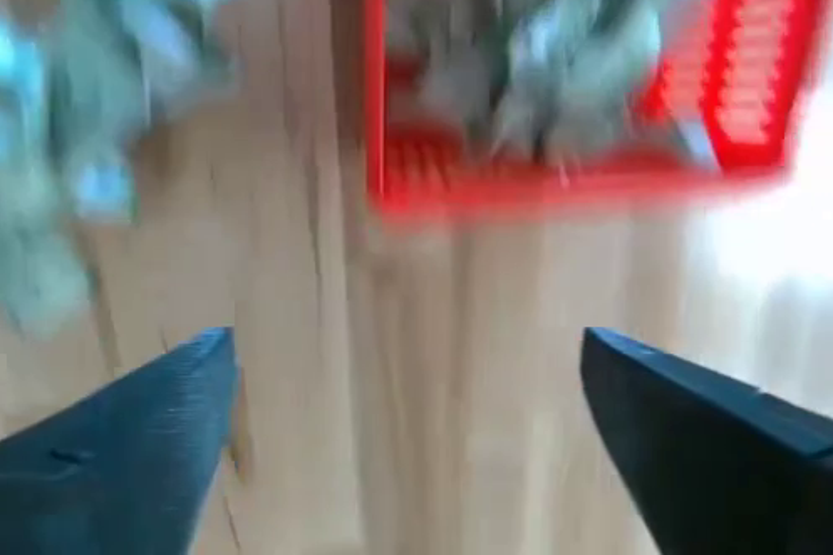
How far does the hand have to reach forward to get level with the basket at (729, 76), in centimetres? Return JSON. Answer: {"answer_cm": 11.9}
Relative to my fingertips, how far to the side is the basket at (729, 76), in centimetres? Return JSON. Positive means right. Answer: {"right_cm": 12.7}
